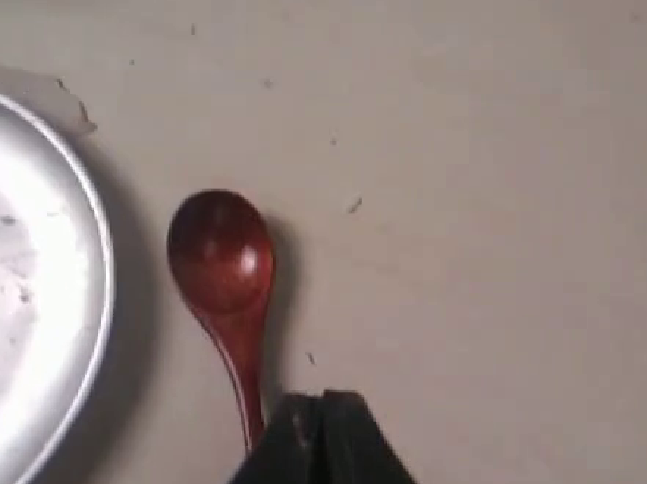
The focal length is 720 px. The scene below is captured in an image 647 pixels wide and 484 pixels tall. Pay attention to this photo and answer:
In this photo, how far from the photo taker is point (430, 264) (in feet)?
0.955

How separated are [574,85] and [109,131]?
0.675 feet

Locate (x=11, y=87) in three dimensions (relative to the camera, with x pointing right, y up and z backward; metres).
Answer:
(-0.131, 0.065, -0.307)

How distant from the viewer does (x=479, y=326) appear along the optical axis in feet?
0.928

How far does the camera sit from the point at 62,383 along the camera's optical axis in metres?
0.256

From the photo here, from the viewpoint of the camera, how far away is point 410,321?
0.923 ft

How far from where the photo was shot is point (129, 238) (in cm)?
28.6

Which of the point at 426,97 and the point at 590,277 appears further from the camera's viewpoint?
the point at 426,97

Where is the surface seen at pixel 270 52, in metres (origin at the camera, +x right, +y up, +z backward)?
(-0.024, 0.085, -0.325)

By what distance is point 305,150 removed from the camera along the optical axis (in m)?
0.307

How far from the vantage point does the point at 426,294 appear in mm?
286

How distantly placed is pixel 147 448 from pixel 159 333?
42 millimetres

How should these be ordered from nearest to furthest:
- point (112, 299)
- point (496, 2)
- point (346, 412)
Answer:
point (346, 412) → point (112, 299) → point (496, 2)

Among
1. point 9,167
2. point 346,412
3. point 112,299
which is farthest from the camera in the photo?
point 9,167

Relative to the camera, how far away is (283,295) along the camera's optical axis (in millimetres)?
282

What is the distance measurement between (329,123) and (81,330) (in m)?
0.132

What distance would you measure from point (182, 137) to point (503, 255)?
14.2 cm

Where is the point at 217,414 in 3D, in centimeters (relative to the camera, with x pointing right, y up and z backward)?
(-3.9, -6.3, -26.3)

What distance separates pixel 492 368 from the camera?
0.277 meters

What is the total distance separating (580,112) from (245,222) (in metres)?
0.160

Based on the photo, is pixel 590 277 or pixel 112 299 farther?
pixel 590 277

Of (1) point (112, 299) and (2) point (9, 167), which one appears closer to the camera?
(1) point (112, 299)

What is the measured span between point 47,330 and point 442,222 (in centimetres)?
15.9
